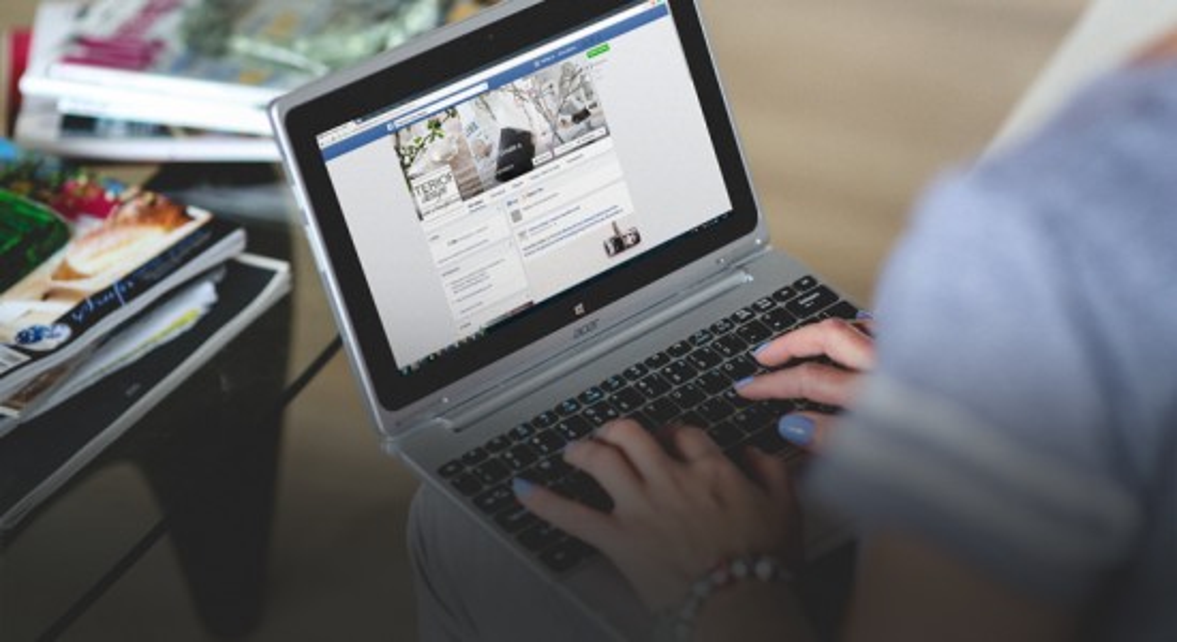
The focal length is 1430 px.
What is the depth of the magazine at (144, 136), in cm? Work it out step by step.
Endpoints: (18, 115), (279, 159)
Actual size ≈ 26.3 cm
Size in the image = √((279 - 18)² + (159 - 115)²) = 265 px
Depth = focal length · actual size / size in the image = 1430 · 26.3 / 265 = 141.9 cm
